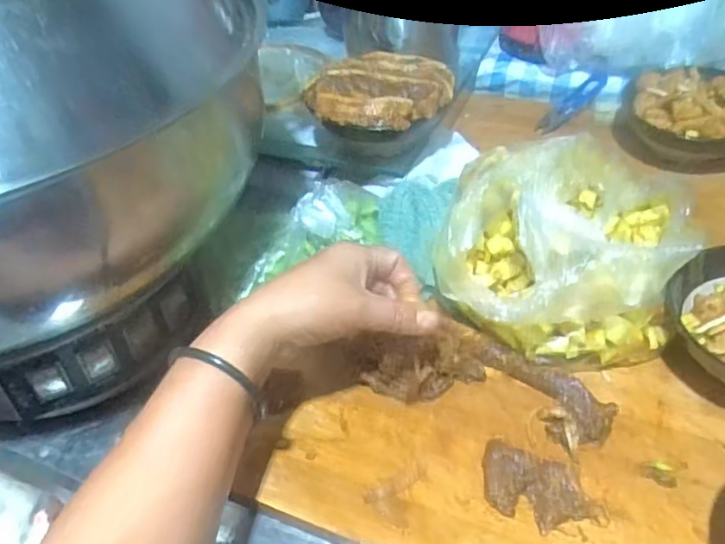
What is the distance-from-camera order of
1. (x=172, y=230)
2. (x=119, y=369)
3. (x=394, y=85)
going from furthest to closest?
(x=394, y=85) > (x=119, y=369) > (x=172, y=230)

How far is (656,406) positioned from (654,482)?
0.060 meters

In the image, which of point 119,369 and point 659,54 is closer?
point 119,369

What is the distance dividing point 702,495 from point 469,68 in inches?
21.50

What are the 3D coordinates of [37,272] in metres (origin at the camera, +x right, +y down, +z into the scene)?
(-0.167, 0.000, 0.324)

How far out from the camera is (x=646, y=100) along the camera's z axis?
0.622m

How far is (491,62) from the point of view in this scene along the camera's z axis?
0.752 m

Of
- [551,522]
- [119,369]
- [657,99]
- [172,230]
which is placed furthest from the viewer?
[657,99]

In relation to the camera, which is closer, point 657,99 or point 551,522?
point 551,522

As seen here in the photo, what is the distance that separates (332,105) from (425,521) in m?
0.340

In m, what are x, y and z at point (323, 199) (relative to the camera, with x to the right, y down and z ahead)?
(-0.031, -0.058, 0.499)

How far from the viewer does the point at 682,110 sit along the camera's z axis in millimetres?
603

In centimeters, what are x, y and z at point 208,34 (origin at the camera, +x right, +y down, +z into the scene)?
(-9.7, -15.0, 39.8)

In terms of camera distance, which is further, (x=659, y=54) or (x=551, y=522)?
(x=659, y=54)

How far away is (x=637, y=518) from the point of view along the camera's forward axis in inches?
13.78

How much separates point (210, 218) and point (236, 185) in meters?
0.030

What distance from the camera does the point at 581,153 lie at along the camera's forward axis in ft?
1.784

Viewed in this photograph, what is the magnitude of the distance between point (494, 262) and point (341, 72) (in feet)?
0.713

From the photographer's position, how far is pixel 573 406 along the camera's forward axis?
1.321ft

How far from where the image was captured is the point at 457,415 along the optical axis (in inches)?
16.41

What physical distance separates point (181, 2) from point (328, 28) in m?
0.493

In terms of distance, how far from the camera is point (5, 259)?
305 mm

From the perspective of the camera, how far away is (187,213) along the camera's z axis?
0.400 m
